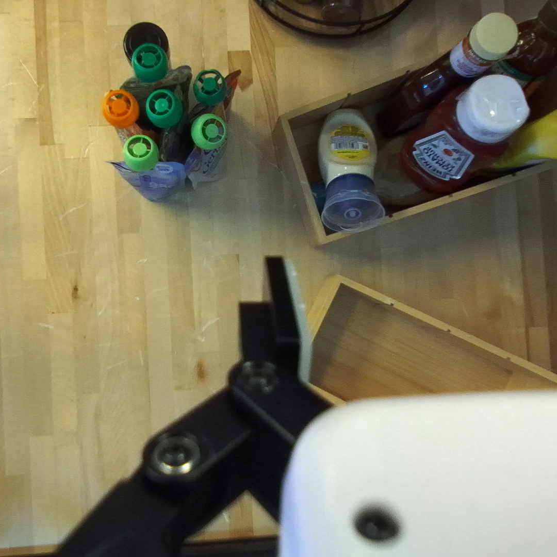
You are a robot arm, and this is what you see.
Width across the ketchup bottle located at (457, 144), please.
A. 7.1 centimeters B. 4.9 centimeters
A. 7.1 centimeters
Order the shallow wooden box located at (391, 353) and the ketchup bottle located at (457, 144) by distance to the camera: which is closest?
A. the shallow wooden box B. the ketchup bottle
B. the ketchup bottle
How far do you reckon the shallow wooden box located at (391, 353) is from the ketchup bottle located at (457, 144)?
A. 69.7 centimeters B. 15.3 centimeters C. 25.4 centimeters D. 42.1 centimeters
C. 25.4 centimeters
